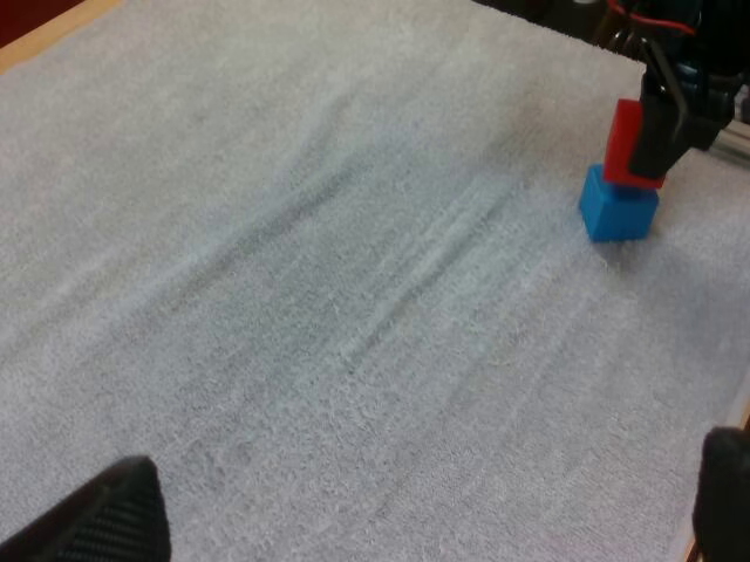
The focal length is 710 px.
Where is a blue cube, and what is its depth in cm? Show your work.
Location: (618, 211)
Endpoints: (581, 197), (651, 222)
Size in pixels = sqrt((651 - 581)^2 + (222 - 197)^2) = 74 px
Physical size: about 5.0 cm
Depth = focal length * physical size / size in pixels = 710 * 5.0 / 74 = 48.0 cm
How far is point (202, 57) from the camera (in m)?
0.619
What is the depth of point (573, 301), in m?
0.464
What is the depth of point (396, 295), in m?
0.467
